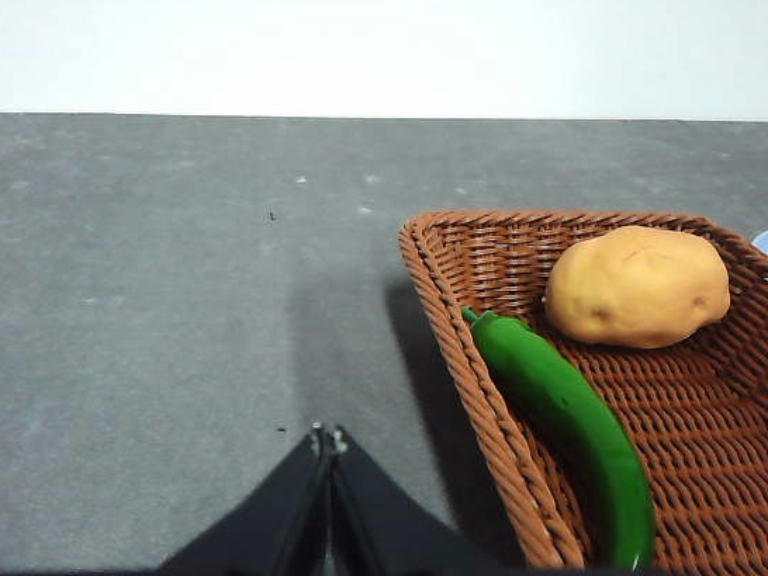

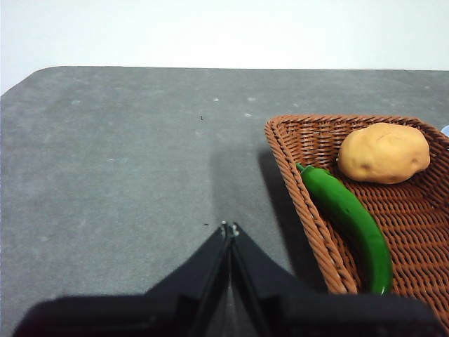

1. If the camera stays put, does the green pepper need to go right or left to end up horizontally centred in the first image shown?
Left
